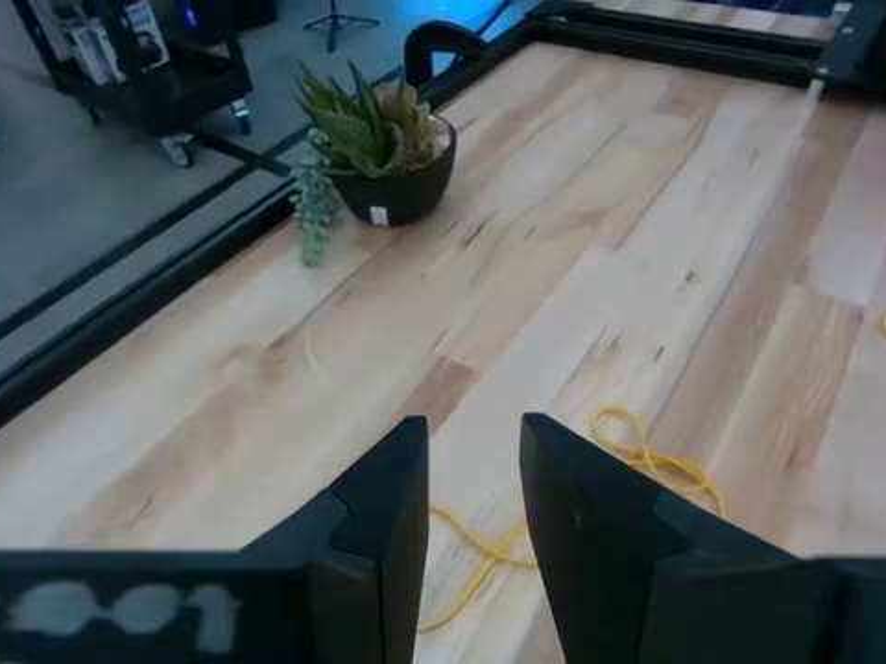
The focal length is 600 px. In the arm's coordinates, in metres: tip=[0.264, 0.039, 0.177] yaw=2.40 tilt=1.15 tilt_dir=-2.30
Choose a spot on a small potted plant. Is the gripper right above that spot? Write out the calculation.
Small potted plant: at (377, 159)
Spot straight below the gripper: below the image
Offset right in the image ≈ -0.048 m
Offset up in the image ≈ 0.320 m
Image right, in the arm's axes = (cos(yaw), sin(yaw)) = (cos(2.40), sin(2.40)) = (-0.737, 0.675)
Image up, in the arm's axes = (-sin(yaw), cos(yaw)) = (-0.675, -0.737)
Move = offset right * image right + offset up * image up = -0.048 * (-0.737, 0.675) + 0.320 * (-0.675, -0.737) = (-0.181, -0.268) m
New position = tip + move = (0.264, 0.039) + (-0.181, -0.268) = (0.083, -0.229) m
Distance to move = sqrt((-0.181)^2 + (-0.268)^2) = 0.323 m
Lined up (within 0.02 m)? 0.323 >= 0.02, so no
